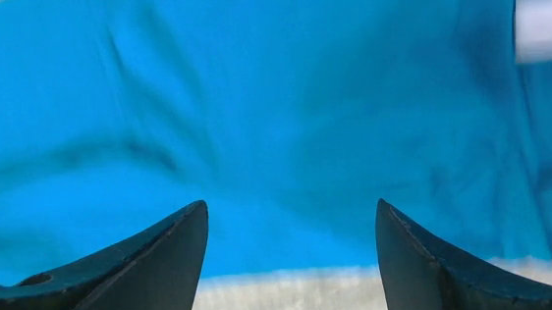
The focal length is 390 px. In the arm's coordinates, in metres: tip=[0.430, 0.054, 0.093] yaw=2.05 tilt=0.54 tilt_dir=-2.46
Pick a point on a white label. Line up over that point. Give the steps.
White label: at (543, 23)
Where the gripper would land: (312, 150)
Offset right in the picture ≈ 0.113 m
Offset up in the picture ≈ 0.068 m
Picture right, in the arm's axes = (cos(yaw), sin(yaw)) = (cos(2.05), sin(2.05)) = (-0.461, 0.887)
Picture up, in the arm's axes = (-sin(yaw), cos(yaw)) = (-0.887, -0.461)
Move = offset right × picture right + offset up × picture up = 0.113 × (-0.461, 0.887) + 0.068 × (-0.887, -0.461) = (-0.112, 0.069) m
Target = tip + move = (0.430, 0.054) + (-0.112, 0.069) = (0.318, 0.123) m
Distance to move = √((-0.112)² + 0.069²) = 0.132 m
Lined up already (within 0.02 m)? 0.132 ≥ 0.02, so no
